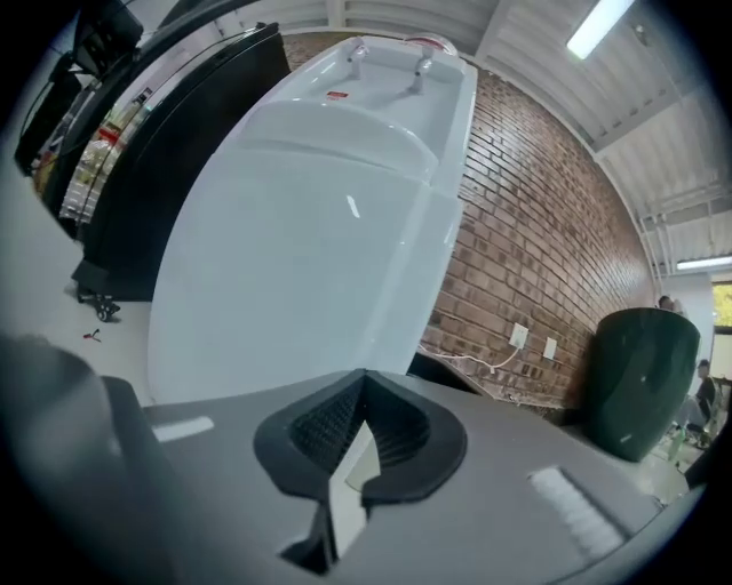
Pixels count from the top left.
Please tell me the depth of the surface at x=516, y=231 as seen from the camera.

563 millimeters

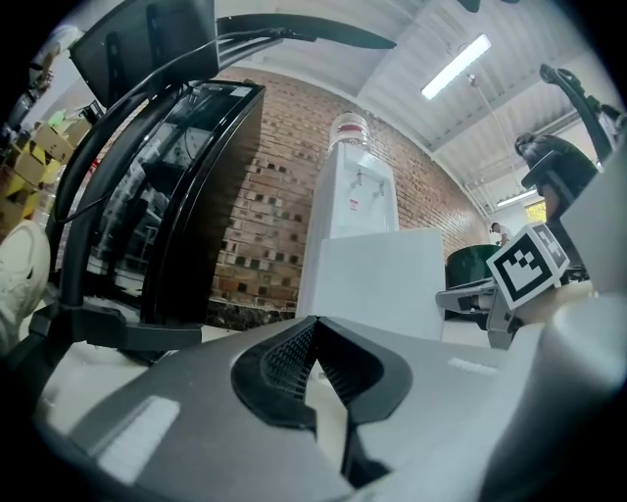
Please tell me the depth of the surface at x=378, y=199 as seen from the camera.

565 millimeters

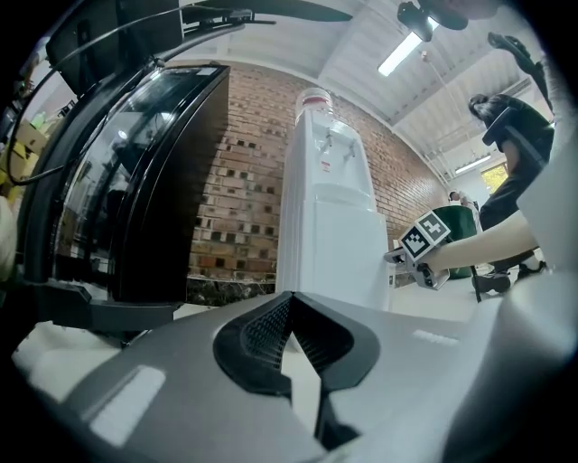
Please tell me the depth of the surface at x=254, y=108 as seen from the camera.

840 millimeters

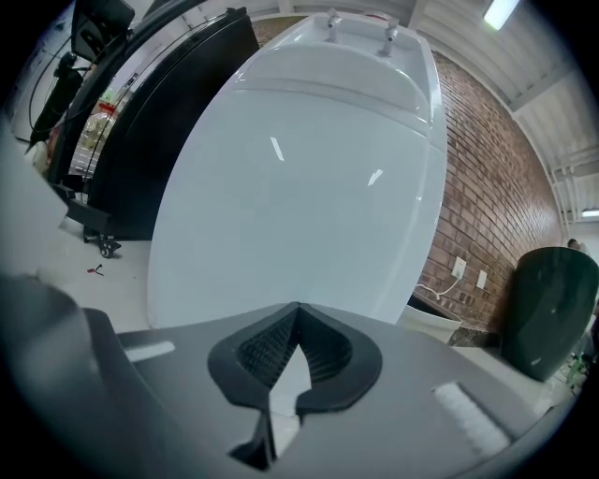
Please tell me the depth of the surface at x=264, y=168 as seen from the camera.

126 millimeters

